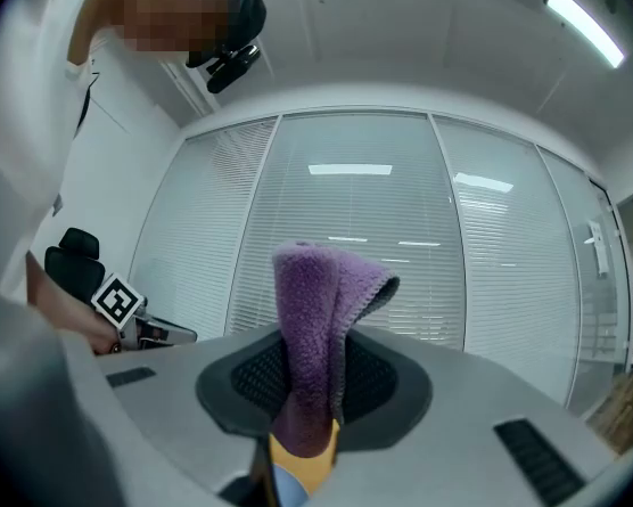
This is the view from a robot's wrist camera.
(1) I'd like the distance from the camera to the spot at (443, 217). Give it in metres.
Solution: ~0.70 meters.
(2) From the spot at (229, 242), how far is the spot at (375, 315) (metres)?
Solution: ~0.81 meters.
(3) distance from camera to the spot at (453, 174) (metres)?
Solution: ~0.74 meters.
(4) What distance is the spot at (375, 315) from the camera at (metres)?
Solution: ~0.67 meters.
